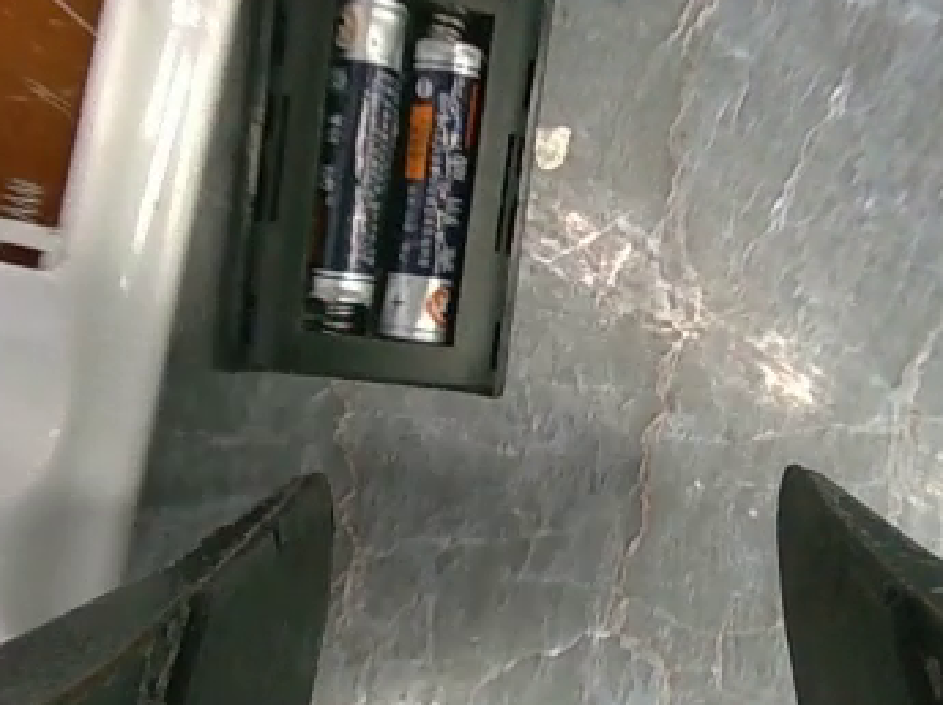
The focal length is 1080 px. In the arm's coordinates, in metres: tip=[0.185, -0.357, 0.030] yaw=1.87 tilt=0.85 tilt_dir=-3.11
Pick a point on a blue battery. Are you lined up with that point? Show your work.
Blue battery: pixel (446, 64)
Where the gripper would land if lowered vertically: (516, 483)
Offset right in the picture ≈ -0.012 m
Offset up in the picture ≈ 0.061 m
Picture right, in the arm's axes = (cos(yaw), sin(yaw)) = (cos(1.87), sin(1.87)) = (-0.295, 0.956)
Picture up, in the arm's axes = (-sin(yaw), cos(yaw)) = (-0.956, -0.295)
Move = offset right × picture right + offset up × picture up = -0.012 × (-0.295, 0.956) + 0.061 × (-0.956, -0.295) = (-0.055, -0.029) m
New position = tip + move = (0.185, -0.357) + (-0.055, -0.029) = (0.130, -0.386) m
Distance to move = √((-0.055)² + (-0.029)²) = 0.062 m
Lined up (within 0.02 m)? 0.062 ≥ 0.02, so no
